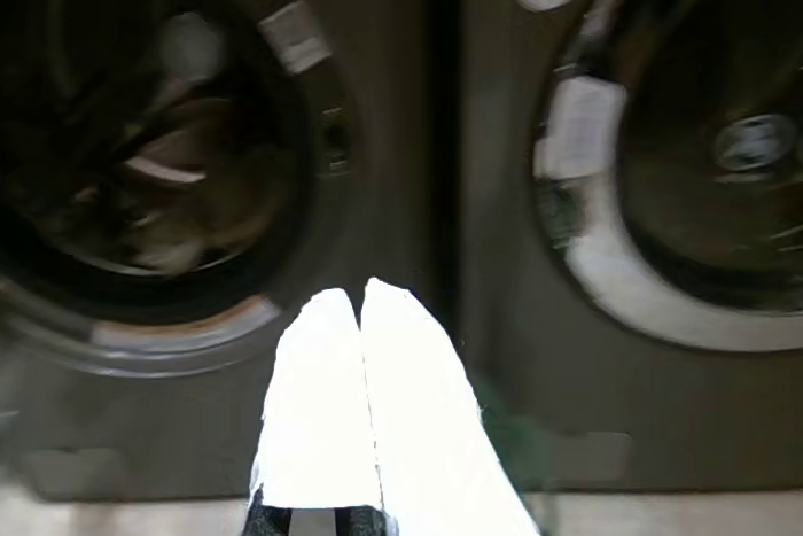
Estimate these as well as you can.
distance camera the torn white pull label near <586, 109>
Tell me briefly.
=> Close to 26.1 inches.
check: width of the torn white pull label near <586, 109> < 3.6 inches?
=> yep
longest dimension the torn white pull label near <586, 109>
Tell me briefly.
=> Maybe 3.8 inches.
